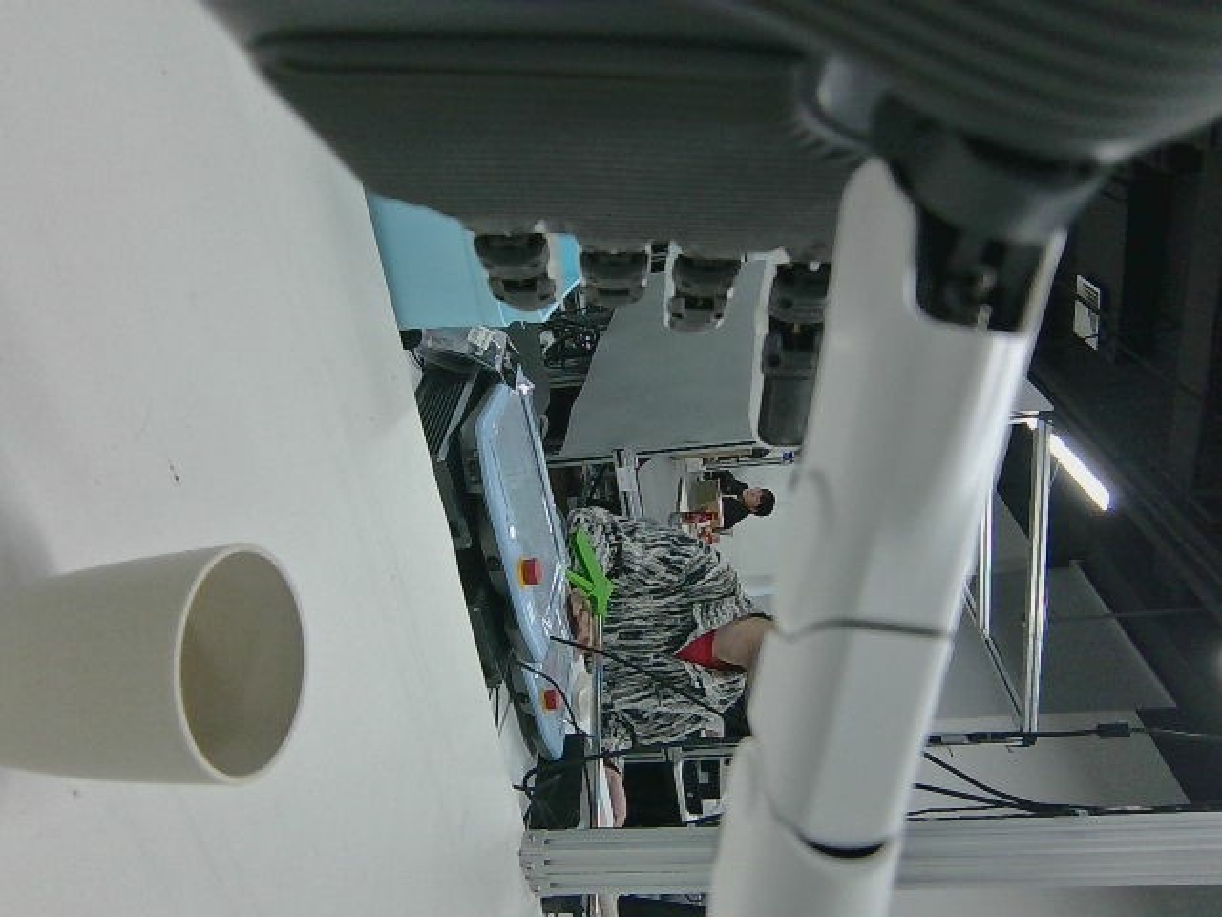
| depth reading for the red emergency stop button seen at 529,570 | 0.932 m |
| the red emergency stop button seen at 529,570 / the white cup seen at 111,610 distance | 0.668 m |
